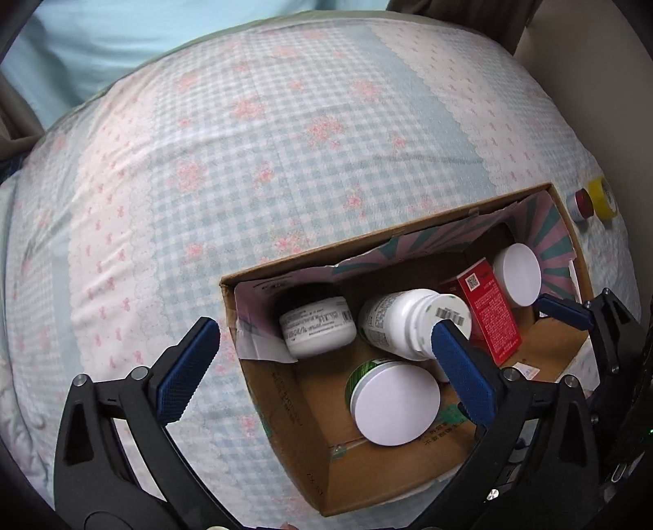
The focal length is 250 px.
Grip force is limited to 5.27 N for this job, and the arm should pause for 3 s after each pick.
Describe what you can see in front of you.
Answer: An open cardboard box holding several white containers and a red carton sits on a pale checked cover with pink flowers. Your black gripper fingers with blue pads reach in from the lower part of the view, and a small item with a yellow end lies beyond the box on the right.
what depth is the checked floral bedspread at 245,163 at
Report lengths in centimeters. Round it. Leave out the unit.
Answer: 26
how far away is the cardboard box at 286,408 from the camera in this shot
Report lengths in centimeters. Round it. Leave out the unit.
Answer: 14
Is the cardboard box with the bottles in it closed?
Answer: No, it's open.
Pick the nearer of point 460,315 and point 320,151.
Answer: point 460,315
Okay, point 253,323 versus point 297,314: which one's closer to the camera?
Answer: point 253,323
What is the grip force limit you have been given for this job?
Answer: The grip force limit is 5.27 N.
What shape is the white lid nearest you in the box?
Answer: Round.
